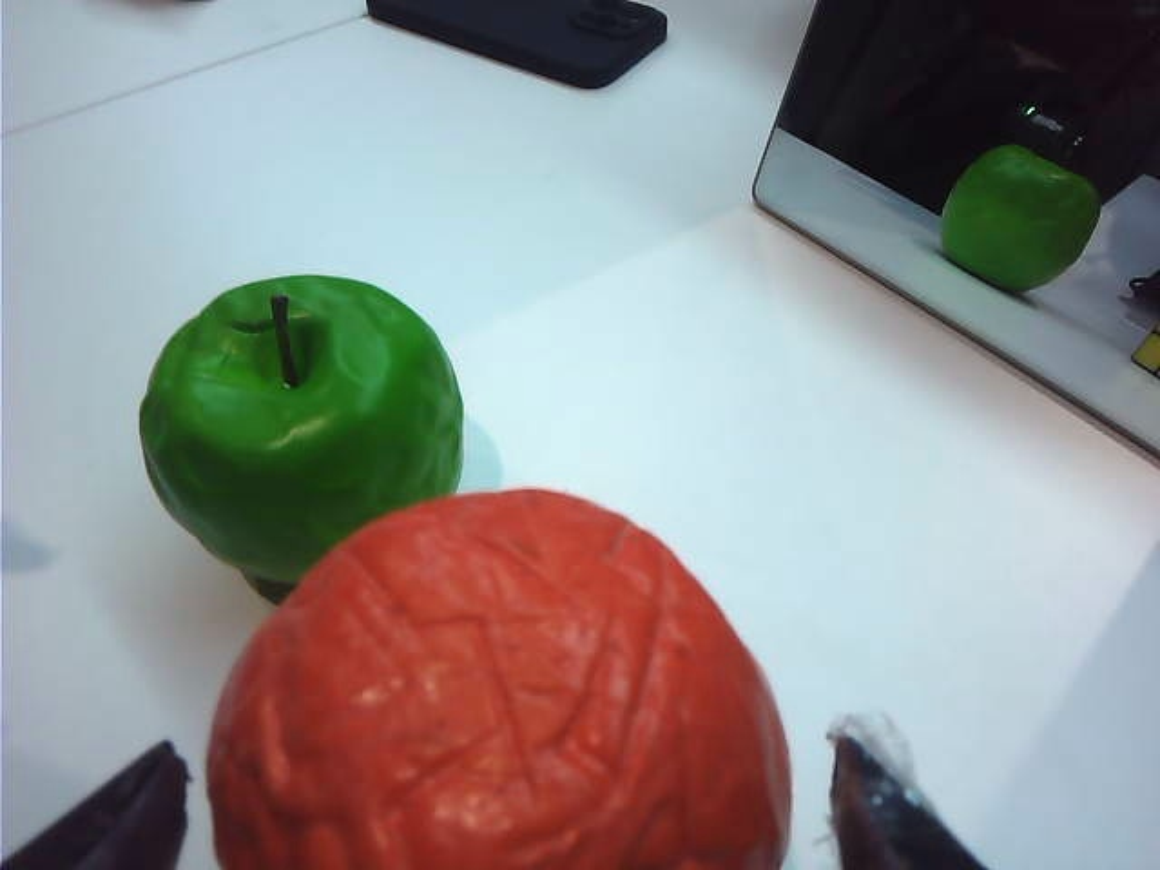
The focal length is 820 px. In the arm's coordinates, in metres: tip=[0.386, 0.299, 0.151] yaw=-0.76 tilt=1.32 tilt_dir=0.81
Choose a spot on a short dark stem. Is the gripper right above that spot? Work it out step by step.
Short dark stem: pixel (280, 303)
Spot straight below the gripper: (513, 753)
Error right in the picture: about -0.068 m
Error up in the picture: about 0.116 m
Picture right, in the arm's axes = (cos(yaw), sin(yaw)) = (cos(-0.76), sin(-0.76)) = (0.725, -0.689)
Picture up, in the arm's axes = (-sin(yaw), cos(yaw)) = (0.689, 0.725)
Move = error right * picture right + error up * picture up = -0.068 * (0.725, -0.689) + 0.116 * (0.689, 0.725) = (0.031, 0.131) m
New position = tip + move = (0.386, 0.299) + (0.031, 0.131) = (0.417, 0.430) m
Distance to move = sqrt(0.031^2 + 0.131^2) = 0.135 m
Lined up (within 0.02 m)? 0.135 >= 0.02, so no
